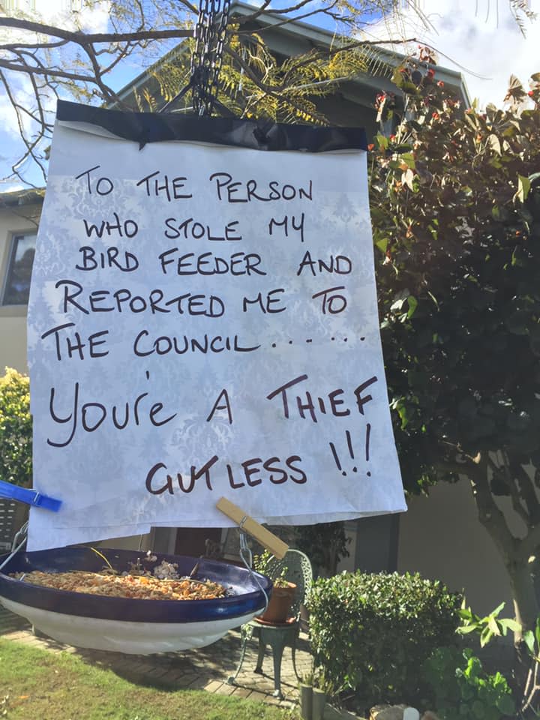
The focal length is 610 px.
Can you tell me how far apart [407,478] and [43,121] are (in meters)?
4.22

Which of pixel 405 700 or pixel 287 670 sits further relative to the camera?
pixel 287 670

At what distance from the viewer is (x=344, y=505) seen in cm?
143

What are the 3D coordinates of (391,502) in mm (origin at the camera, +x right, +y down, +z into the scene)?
(285, 334, 1434)

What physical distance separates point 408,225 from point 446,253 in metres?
0.24

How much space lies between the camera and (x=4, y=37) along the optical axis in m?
4.89

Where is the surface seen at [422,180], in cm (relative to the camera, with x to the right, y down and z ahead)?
(74, -87, 296)

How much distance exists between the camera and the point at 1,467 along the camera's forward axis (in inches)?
254

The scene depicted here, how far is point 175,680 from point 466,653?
2.57 metres

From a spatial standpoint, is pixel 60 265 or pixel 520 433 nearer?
pixel 60 265

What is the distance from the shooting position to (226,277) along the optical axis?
1528mm

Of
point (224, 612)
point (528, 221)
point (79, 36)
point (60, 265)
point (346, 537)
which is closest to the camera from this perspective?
point (224, 612)

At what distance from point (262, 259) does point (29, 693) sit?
175 inches

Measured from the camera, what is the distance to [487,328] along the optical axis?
3234 mm

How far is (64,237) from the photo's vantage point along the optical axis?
1.48 m

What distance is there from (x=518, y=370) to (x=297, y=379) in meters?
2.25

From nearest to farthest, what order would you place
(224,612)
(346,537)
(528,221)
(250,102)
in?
1. (224,612)
2. (528,221)
3. (250,102)
4. (346,537)

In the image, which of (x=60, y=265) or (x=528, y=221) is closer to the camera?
(x=60, y=265)

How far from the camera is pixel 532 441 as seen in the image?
302 centimetres

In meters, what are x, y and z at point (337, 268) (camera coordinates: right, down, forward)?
(0.17, -0.23, 1.56)

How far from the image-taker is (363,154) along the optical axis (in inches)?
65.9

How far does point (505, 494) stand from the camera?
4.16m

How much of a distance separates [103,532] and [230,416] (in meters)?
0.38
